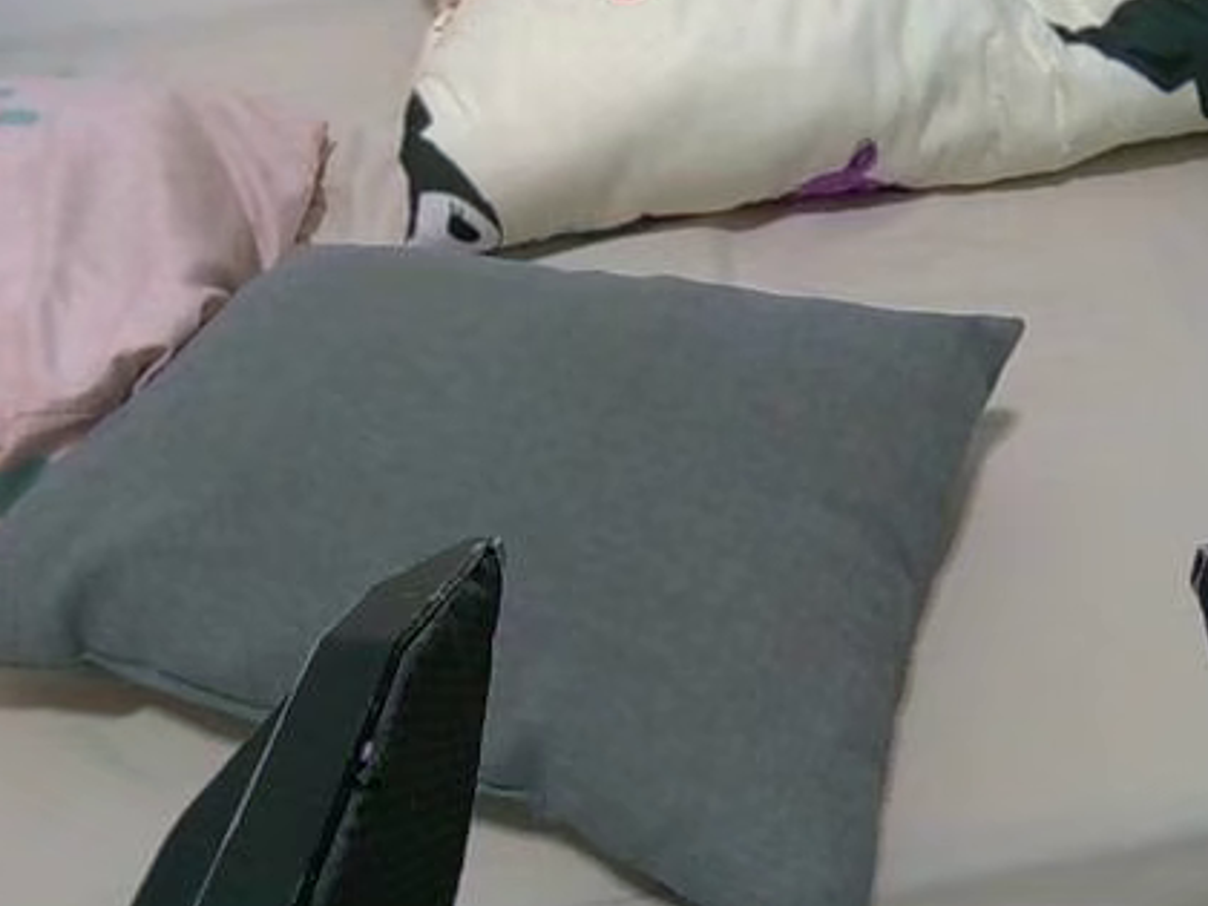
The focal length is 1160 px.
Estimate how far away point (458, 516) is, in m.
0.440
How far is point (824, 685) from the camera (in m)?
0.410
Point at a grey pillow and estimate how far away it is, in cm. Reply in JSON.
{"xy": [559, 501], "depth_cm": 43.9}
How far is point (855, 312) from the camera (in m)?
0.506
